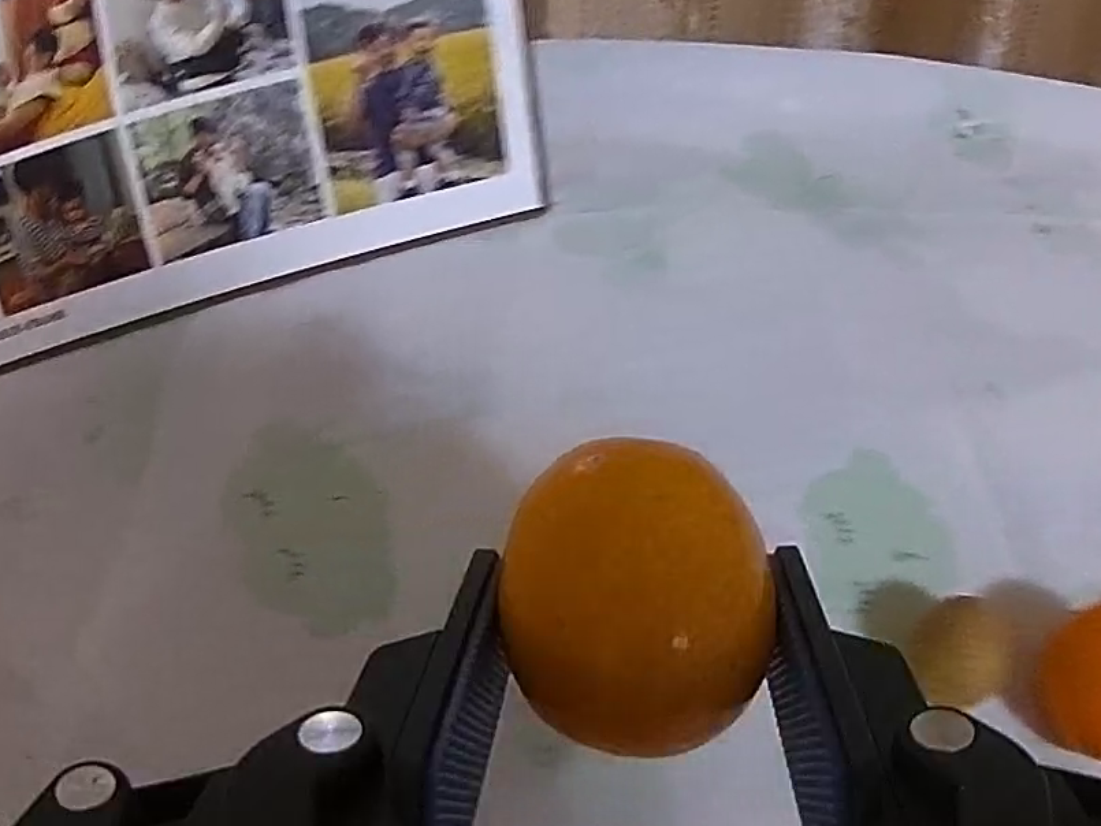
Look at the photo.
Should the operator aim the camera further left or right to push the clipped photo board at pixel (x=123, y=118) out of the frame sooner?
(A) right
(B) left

A

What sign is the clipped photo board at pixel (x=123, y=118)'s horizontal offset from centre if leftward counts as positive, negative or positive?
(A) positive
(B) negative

A

